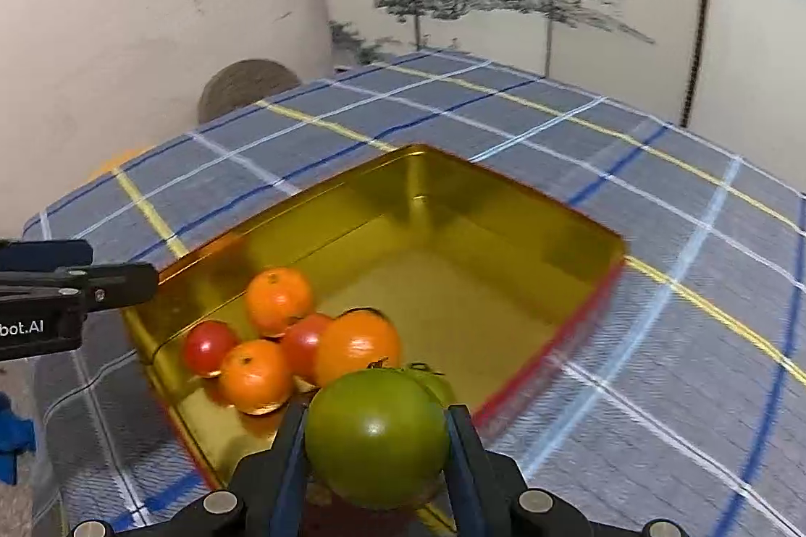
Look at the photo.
Q1. To crop the red tomato near column 206, row 346 out of this picture while leaving the green fruit near column 376, row 430 in, which edge, right or left, should the crop come from?
A1. left

Q2. If the photo were rotated 90 degrees counterclockwise, would the green fruit near column 376, row 430 appear below or above the red tomato near column 206, row 346?
A2. above

Q3. Adding atmospheric haze in post, where far objects fade toward gray, which of the red tomato near column 206, row 346 or the green fruit near column 376, row 430 would keep more of its original color?
A3. the green fruit

